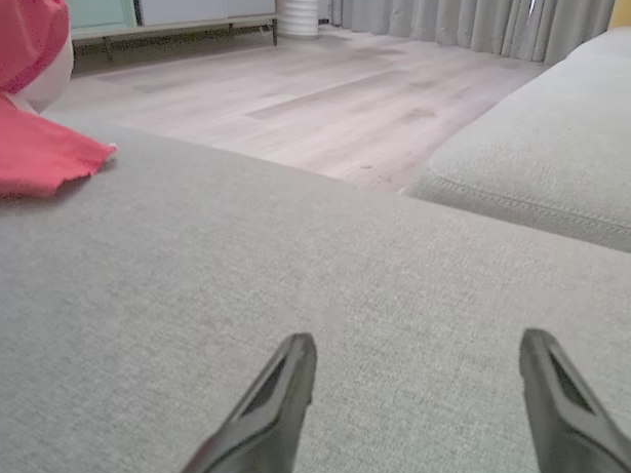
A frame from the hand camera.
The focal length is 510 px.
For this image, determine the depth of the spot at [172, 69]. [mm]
2417 mm from the camera.
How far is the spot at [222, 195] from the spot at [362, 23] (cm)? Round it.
That's roughly 379 cm.
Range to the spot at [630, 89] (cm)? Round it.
It's roughly 81 cm from the lens.
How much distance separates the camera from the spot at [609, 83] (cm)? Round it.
Roughly 85 cm.
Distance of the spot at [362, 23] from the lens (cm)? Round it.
I'd estimate 382 cm.
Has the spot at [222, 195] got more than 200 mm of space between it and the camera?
yes
